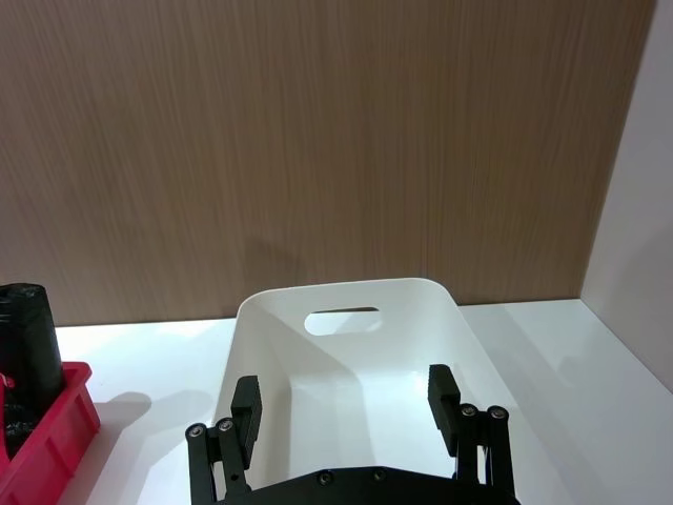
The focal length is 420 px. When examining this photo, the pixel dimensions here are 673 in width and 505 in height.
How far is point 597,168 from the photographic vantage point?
1.570 feet

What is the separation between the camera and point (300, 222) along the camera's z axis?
20.03 inches

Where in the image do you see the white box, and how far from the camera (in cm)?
(347, 336), 43.2 cm

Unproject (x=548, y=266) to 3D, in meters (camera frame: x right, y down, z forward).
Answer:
(0.281, 0.018, 0.542)

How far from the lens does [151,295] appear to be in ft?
1.818

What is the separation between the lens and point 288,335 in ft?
1.396

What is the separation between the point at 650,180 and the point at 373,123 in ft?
0.959

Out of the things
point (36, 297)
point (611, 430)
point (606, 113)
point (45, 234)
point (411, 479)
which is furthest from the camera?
point (45, 234)

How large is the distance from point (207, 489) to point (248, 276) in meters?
0.434

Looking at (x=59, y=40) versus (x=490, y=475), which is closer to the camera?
(x=490, y=475)

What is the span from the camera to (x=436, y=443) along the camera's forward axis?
14.83 inches

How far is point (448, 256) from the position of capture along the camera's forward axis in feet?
1.749

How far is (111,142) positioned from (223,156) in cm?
12.4

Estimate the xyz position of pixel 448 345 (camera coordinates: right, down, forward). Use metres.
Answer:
(0.106, 0.086, 0.384)

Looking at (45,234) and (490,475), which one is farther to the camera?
(45,234)

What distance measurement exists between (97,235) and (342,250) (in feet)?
1.005

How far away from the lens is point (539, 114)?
17.71 inches

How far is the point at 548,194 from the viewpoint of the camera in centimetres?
49.4
